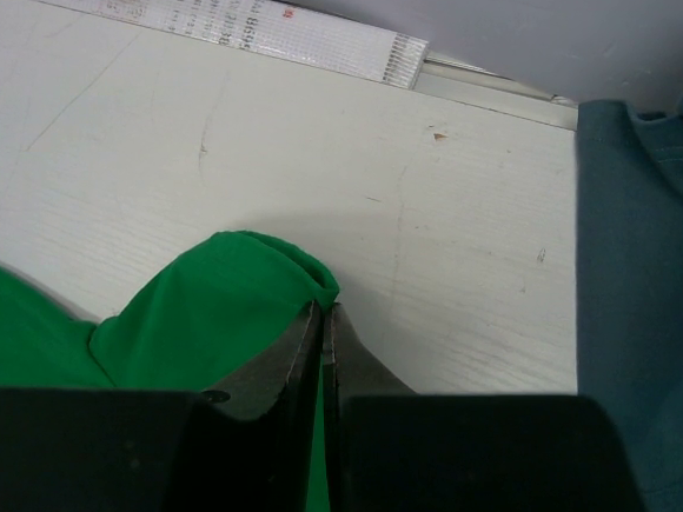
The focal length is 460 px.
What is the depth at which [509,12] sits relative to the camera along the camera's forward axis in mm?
228

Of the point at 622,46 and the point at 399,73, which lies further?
the point at 399,73

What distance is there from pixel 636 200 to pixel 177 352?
0.765ft

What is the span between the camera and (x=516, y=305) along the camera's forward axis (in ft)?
0.734

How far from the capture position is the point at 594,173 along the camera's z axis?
22.7cm

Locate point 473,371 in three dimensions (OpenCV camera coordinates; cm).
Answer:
(6.4, 5.6, 22.1)

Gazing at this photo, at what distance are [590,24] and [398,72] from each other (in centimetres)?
10.1

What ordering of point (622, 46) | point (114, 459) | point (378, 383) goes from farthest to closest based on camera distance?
point (622, 46), point (378, 383), point (114, 459)

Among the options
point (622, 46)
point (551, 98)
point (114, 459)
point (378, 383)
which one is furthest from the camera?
point (551, 98)

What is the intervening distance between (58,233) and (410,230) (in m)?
0.209

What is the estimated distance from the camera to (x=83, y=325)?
0.252 metres

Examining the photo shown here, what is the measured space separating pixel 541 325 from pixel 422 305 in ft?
0.188

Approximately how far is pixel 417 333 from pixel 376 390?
0.152 m

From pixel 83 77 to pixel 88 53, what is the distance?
1.7cm

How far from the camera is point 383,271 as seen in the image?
238mm

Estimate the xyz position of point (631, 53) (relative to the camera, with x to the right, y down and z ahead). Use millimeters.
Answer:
(137, -95, 215)

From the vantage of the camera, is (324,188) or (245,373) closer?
(245,373)

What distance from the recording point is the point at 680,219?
0.699ft

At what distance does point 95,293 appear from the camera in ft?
0.862

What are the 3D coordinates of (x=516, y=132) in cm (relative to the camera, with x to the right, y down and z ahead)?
(9.1, -6.5, 24.0)

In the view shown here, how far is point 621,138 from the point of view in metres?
0.224

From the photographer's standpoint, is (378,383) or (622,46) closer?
(378,383)

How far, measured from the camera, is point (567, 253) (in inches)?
8.83
